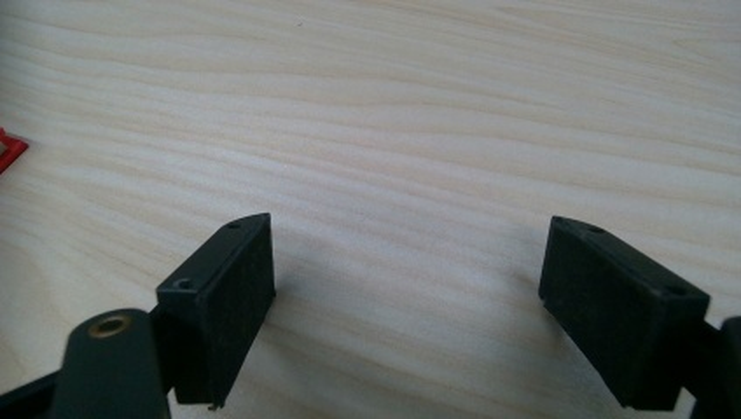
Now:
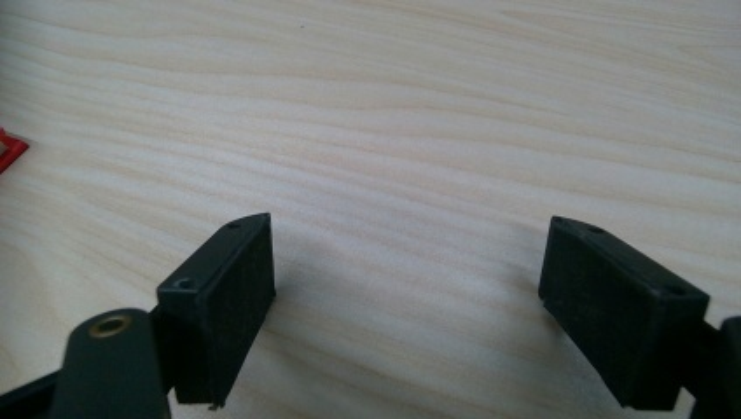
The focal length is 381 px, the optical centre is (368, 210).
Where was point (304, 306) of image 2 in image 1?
[307, 300]
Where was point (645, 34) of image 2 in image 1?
[640, 28]
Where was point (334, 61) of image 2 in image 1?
[332, 59]
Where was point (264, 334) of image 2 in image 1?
[267, 329]
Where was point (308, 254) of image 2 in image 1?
[309, 249]
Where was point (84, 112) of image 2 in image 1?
[83, 112]
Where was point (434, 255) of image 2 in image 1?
[434, 249]
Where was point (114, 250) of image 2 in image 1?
[116, 248]
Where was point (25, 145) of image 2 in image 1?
[25, 145]
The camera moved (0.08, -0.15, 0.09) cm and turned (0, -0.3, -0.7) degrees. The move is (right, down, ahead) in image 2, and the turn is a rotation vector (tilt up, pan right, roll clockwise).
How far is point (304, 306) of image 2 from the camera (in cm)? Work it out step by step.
Same point in image 1: (307, 300)
Lens distortion: small
With the camera's turn undone = (307, 300) rotated by (0, 0.3, 0.7) degrees = (308, 299)
Parallax in y = 299 − 306 = -7 px, too small to triangulate
Estimated depth ≈ 10.1 cm
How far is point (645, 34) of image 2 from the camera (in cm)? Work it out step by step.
Same point in image 1: (640, 28)
Lens distortion: small
With the camera's turn undone = (640, 28) rotated by (0, 0.3, 0.7) degrees = (645, 31)
Parallax in y = 31 − 34 = -3 px, too small to triangulate
Estimated depth ≈ 16.0 cm
